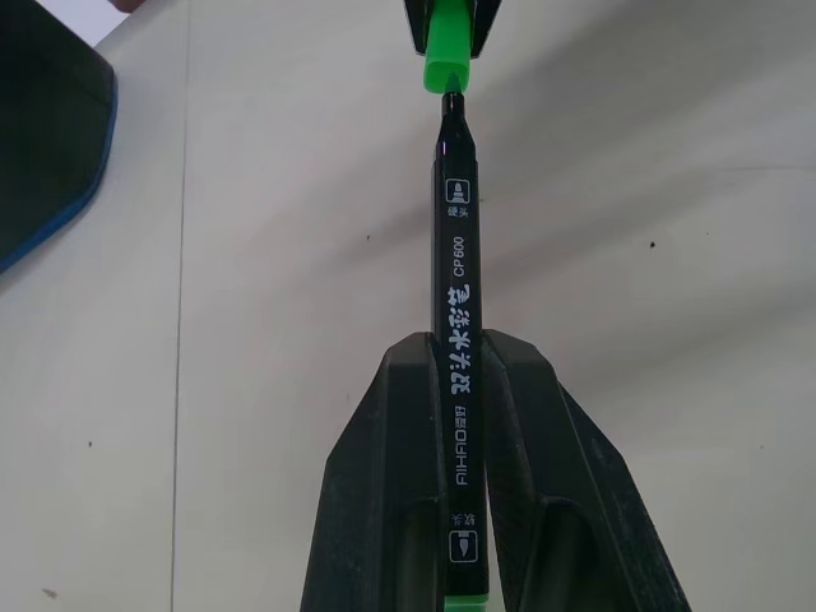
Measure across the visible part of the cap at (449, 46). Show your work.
True size ≈ 1.0 cm
Endpoints: (426, 45), (471, 48)
Apparent size = √((471 − 426)² + (48 − 45)²) = 45 px
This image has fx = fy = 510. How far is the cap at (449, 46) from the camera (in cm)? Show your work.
Distance = focal length × true size / apparent size = 510 × 1.0 / 45 = 11.3 cm
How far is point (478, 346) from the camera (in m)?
0.092
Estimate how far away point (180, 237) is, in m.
0.315
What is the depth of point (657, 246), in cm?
15.7
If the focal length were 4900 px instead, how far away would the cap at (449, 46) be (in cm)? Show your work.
Distance = focal length × true size / apparent size = 4900 × 1.0 / 45 = 108.9 cm
